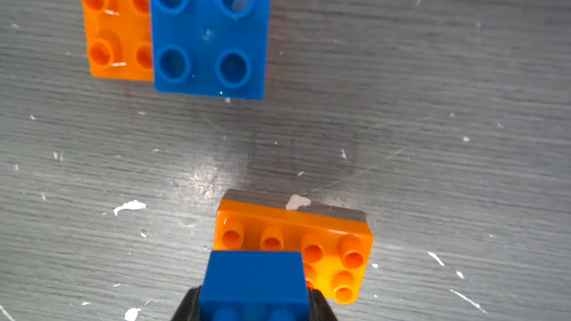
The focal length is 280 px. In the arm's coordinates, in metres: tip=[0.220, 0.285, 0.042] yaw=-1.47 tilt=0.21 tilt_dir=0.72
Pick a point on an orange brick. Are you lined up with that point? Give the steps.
Orange brick: pixel (334, 242)
Spot straight below the gripper: (266, 301)
Offset right in the image ≈ 0.024 m
Offset up in the image ≈ 0.009 m
Image right, in the arm's axes = (cos(yaw), sin(yaw)) = (cos(-1.47), sin(-1.47)) = (0.101, -0.995)
Image up, in the arm's axes = (-sin(yaw), cos(yaw)) = (0.995, 0.101)
Move = offset right × image right + offset up × image up = 0.024 × (0.101, -0.995) + 0.009 × (0.995, 0.101) = (0.011, -0.023) m
New position = tip + move = (0.220, 0.285) + (0.011, -0.023) = (0.231, 0.262) m
Length of the move = √(0.011² + (-0.023)²) = 0.025 m
Lined up (within 0.02 m)? 0.025 ≥ 0.02, so no
